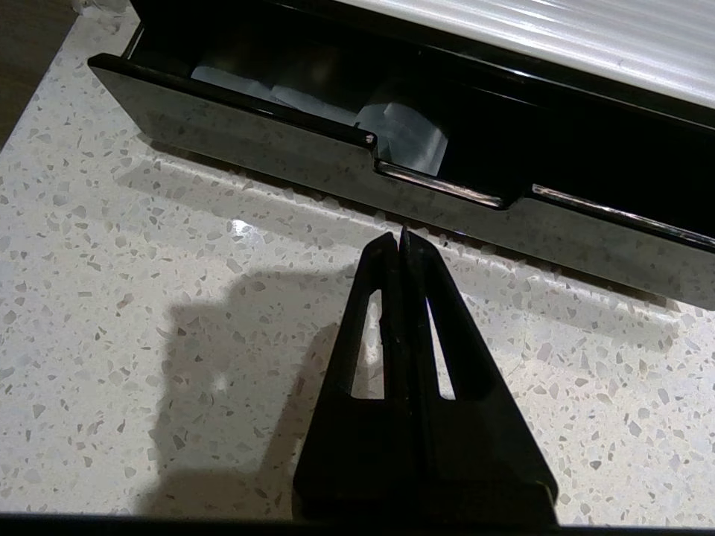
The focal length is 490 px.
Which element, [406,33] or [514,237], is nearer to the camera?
[406,33]

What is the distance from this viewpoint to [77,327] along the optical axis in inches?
6.77

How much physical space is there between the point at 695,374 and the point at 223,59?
20.5 centimetres

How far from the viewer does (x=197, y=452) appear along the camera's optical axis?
163 mm

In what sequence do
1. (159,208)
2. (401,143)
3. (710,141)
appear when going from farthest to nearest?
1. (159,208)
2. (401,143)
3. (710,141)

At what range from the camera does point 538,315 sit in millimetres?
179

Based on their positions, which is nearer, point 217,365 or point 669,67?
point 669,67

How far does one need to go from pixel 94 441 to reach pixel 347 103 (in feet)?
0.477

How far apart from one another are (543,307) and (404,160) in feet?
0.253

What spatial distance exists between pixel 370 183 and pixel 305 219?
4.0cm

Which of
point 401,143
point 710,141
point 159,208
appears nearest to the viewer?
point 710,141

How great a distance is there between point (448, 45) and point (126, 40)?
148mm

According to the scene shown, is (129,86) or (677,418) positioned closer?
(129,86)

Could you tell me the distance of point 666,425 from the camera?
0.170 m

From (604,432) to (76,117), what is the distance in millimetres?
235

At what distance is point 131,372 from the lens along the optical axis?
0.169 m

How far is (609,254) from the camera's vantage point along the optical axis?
0.494ft

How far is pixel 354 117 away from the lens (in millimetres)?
171

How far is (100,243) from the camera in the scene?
180 mm

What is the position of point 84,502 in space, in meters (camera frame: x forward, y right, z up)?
(0.157, -0.091, -0.078)

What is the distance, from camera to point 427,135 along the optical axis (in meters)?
0.161

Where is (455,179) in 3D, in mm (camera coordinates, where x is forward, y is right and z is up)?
(167, 34, 30)

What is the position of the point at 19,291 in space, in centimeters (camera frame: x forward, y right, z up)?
(17.4, -12.3, -0.9)
